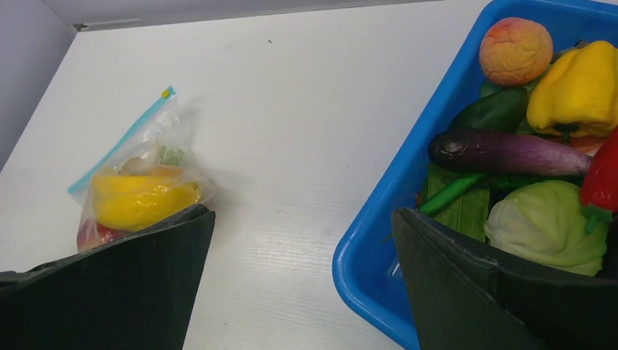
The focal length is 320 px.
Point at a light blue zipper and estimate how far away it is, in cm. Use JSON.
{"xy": [168, 94], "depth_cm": 59.2}
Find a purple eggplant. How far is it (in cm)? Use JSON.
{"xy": [487, 151], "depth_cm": 30.2}
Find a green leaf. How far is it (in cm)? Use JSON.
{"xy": [462, 215], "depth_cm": 32.3}
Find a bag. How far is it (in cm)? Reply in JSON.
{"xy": [144, 182], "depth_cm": 41.8}
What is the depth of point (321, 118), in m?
0.499
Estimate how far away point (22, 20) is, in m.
0.696
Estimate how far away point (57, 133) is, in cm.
63.9
